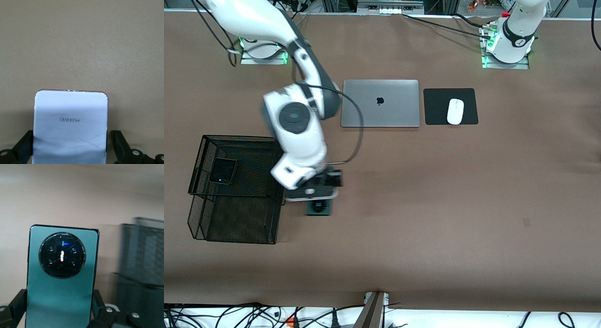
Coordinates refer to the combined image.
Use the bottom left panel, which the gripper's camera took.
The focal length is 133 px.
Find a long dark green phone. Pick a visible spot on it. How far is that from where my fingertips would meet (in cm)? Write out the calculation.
Where the fingertips would meet: at (60, 294), depth ≈ 16.4 cm
Long dark green phone: at (61, 276), depth ≈ 13.4 cm
Forward = object depth - fingertip depth = 13.4 - 16.4 = -3.0 cm
Right of the fingertips ≈ 0.4 cm
Down from the fingertips ≈ -2.9 cm
Distance = √(forward² + right² + down²) = √((-3.0)² + 0.4² + (-2.9)²) = 4.2 cm
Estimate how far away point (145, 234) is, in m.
0.353
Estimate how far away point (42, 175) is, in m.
0.343
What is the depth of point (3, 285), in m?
0.321
